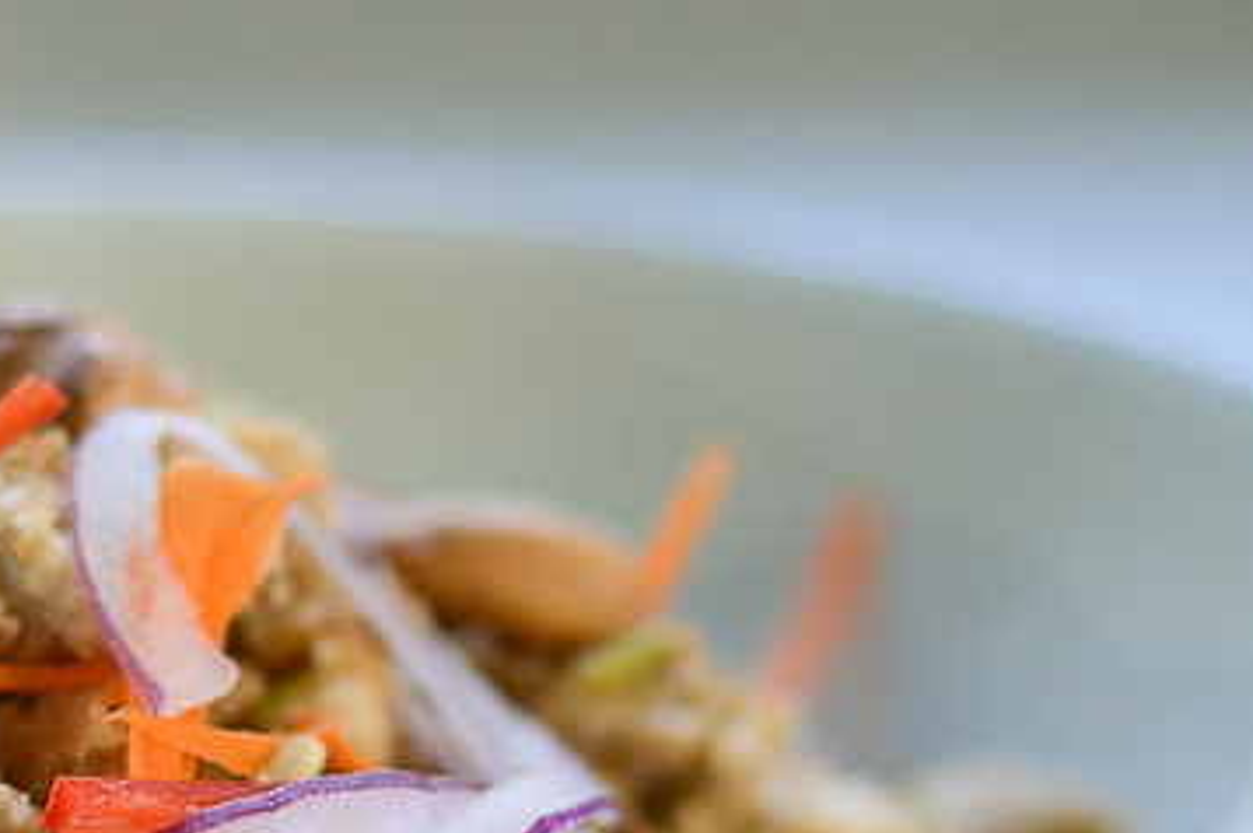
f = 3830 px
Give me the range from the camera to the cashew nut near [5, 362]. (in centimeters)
35
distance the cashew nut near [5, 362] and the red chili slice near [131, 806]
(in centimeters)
7
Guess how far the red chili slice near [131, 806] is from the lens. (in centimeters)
30
